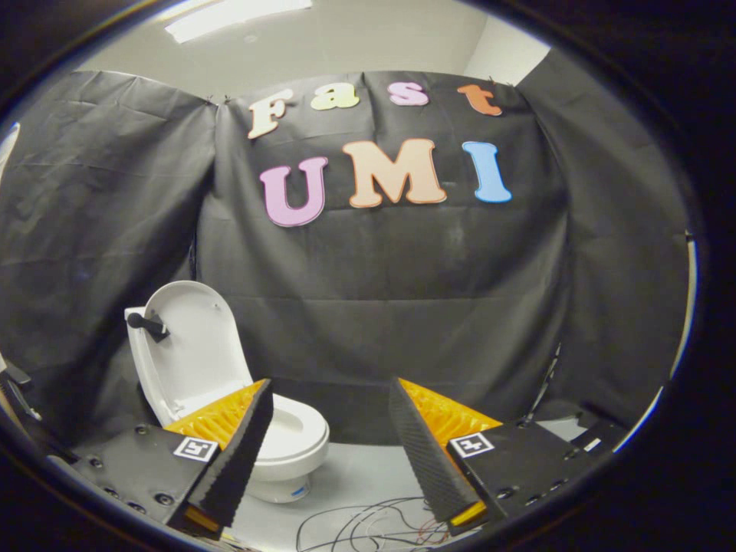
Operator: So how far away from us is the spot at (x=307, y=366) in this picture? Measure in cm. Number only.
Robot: 88.7
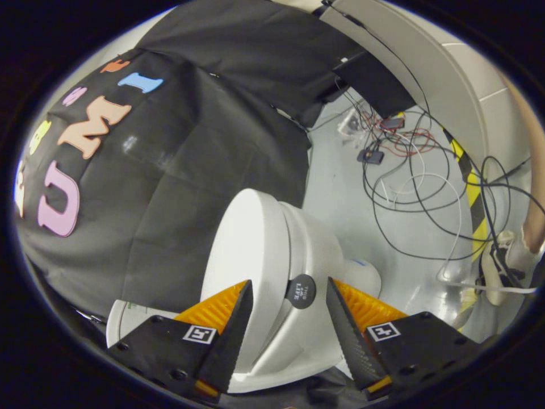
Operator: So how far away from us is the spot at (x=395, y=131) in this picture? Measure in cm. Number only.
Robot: 48.3
